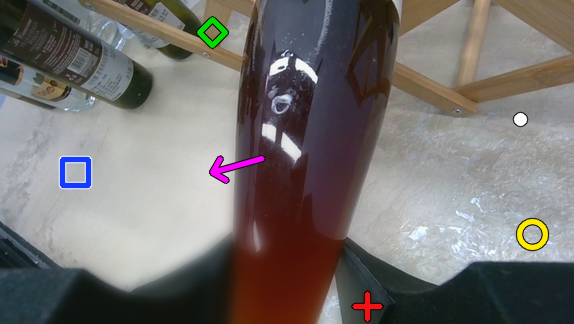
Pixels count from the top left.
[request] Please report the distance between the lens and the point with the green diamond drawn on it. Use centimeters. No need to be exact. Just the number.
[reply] 28
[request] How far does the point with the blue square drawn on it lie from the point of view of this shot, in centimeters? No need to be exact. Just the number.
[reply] 47
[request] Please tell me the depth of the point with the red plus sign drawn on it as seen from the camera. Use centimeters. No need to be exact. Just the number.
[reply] 8
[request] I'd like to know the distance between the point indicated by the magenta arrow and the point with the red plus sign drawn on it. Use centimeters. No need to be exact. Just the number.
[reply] 30
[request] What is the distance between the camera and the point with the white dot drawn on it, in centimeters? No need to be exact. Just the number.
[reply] 24
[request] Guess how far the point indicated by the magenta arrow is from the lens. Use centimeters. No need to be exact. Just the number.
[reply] 36
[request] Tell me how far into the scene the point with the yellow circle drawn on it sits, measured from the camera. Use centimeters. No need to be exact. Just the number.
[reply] 22
